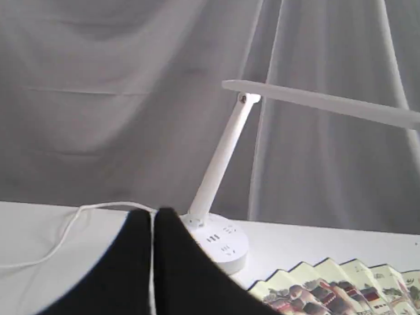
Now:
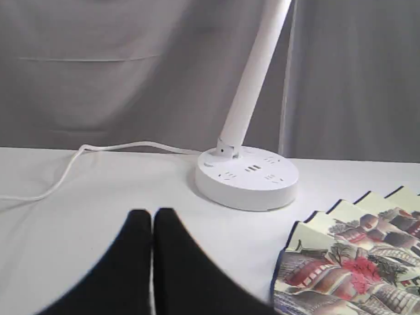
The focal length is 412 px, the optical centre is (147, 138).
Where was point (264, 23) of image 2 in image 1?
[223, 137]
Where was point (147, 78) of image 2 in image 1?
[138, 111]
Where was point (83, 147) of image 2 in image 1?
[81, 208]
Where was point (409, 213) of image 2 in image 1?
[327, 284]
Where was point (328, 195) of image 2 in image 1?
[270, 263]
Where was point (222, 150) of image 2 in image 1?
[190, 220]
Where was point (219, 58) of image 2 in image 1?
[204, 97]
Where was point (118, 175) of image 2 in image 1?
[107, 235]
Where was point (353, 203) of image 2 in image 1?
[287, 271]
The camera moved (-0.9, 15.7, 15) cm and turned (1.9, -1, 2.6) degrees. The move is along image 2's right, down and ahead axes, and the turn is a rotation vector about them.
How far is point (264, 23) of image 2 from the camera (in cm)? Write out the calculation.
In image 1: (223, 137)
Lens distortion: small
Without the rotation = (223, 137) rotated by (-1.9, 1, -2.6) degrees = (231, 147)
Shift in y = 147 - 23 = 124 px
Pixels from centre = 147 - 138 = 9 px
Depth = (focal length × move down - pixels from centre × move ahead) / shift = (412 × 15.7 - 9 × 15) / 124 = (6468.4 - 135) / 124 = 6333.4 / 124 = 51.1 cm
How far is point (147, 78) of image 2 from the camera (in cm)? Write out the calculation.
In image 1: (138, 111)
Lens distortion: small
Without the rotation = (138, 111) rotated by (-1.9, 1, -2.6) degrees = (144, 125)
Shift in y = 125 - 78 = 47 px
Pixels from centre = 125 - 138 = -13 px
Depth = (focal length × move down - pixels from centre × move ahead) / shift = (412 × 15.7 - (-13) × 15) / 47 = (6468.4 - (-195)) / 47 = 6663.4 / 47 = 141.8 cm
